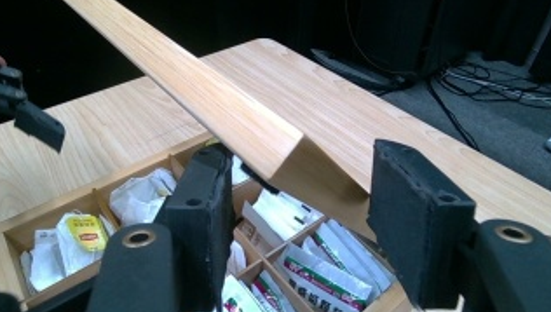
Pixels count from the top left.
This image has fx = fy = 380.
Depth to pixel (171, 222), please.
Along the camera's viewing axis, pixel (171, 222) is 7.2 cm out.
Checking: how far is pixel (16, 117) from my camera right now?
The distance between the lens and pixel (16, 117) is 28.1 cm.
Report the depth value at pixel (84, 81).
Pixel (84, 81) is at a depth of 105.6 cm.
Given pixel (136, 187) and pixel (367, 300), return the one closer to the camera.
Between pixel (136, 187) and pixel (367, 300), the one that comes first in depth is pixel (367, 300).
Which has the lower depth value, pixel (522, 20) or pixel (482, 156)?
Of pixel (522, 20) and pixel (482, 156), the camera is closer to pixel (482, 156).
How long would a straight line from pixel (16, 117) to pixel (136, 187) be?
The 3D distance between pixel (16, 117) and pixel (136, 187) comes to 10.4 cm.
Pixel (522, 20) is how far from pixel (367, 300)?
The actual distance between pixel (367, 300) and pixel (522, 20) is close to 217.7 cm.
